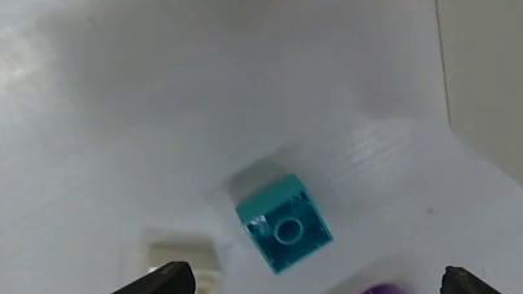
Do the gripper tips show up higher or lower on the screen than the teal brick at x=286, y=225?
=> lower
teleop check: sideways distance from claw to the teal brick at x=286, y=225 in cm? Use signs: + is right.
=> -1.4
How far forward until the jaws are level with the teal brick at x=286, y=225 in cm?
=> 6.0
